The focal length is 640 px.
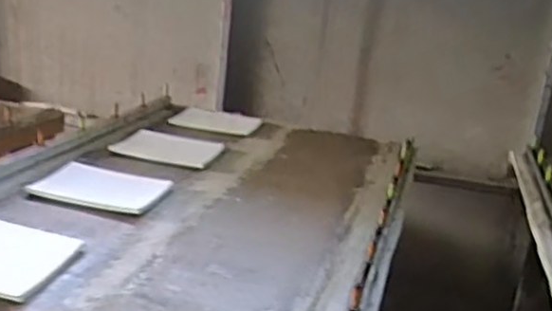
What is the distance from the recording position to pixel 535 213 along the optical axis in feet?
5.13

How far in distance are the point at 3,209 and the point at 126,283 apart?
1.241ft

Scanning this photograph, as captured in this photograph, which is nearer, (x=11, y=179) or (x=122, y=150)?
(x=11, y=179)

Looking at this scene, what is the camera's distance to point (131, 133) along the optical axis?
1.84m

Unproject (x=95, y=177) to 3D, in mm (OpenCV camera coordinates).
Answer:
(-420, 52, 1471)

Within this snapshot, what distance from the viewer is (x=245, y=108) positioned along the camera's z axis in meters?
2.60

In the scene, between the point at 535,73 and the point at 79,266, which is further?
the point at 535,73

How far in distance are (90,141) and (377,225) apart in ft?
2.82

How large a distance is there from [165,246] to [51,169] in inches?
18.10

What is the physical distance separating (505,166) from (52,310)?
1.75m

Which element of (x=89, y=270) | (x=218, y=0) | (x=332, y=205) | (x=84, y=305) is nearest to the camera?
(x=84, y=305)

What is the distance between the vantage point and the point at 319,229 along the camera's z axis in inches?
52.64

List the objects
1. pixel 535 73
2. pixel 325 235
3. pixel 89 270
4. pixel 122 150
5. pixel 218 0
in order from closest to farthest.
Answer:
pixel 89 270 → pixel 325 235 → pixel 122 150 → pixel 535 73 → pixel 218 0

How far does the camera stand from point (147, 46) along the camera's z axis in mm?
2612

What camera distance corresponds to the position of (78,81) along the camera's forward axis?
273.5cm

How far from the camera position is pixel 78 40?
2.71 m

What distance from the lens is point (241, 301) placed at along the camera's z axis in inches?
41.18

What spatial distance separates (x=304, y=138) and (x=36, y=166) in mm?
840

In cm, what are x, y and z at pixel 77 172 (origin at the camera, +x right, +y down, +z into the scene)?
(-46.3, 3.9, 147.5)

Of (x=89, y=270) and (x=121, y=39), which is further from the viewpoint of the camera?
(x=121, y=39)

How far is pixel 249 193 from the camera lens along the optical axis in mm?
1523

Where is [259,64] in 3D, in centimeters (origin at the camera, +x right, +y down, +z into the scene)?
(-6.6, -35.8, 252.0)

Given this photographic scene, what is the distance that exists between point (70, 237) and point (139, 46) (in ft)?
5.20
